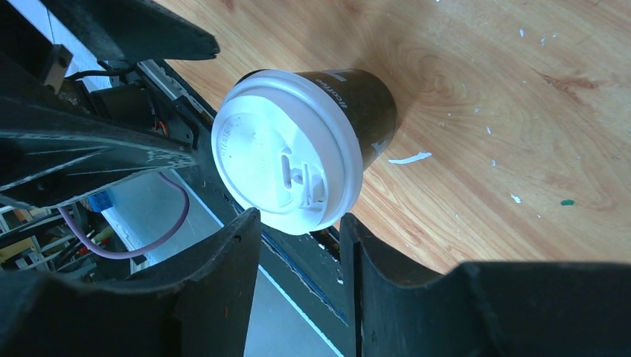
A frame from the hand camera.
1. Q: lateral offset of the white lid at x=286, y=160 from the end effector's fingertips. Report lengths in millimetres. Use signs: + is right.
-7
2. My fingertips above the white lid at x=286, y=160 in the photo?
no
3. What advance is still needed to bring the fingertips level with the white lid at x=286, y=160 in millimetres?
25
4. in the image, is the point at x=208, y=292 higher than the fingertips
no
